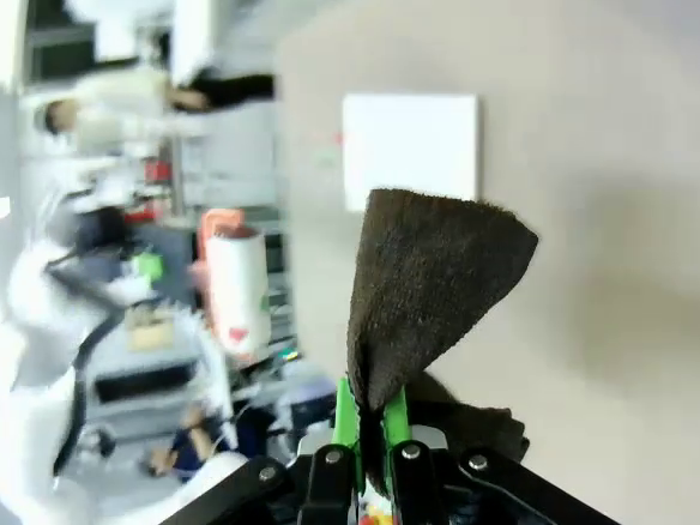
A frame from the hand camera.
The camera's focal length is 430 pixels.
1. I want to know how far the counter located at <619, 218> is from the folded white stand located at <411, 146>. Measure in mm.
196 mm
2. I want to know how far the lint roller located at <237, 295> is from the brown cloth located at <433, 279>. Measure in mm.
253 mm
3. I want to know how far point <604, 508> is from point <90, 55>. Measure in mm.
5884 mm
4. I want to know how far point <460, 367> is from point <136, 329>. Measure in mm.
2757 mm
5. I want to know how far point <590, 296> is from point <331, 291>. Measure in mm.
437 mm
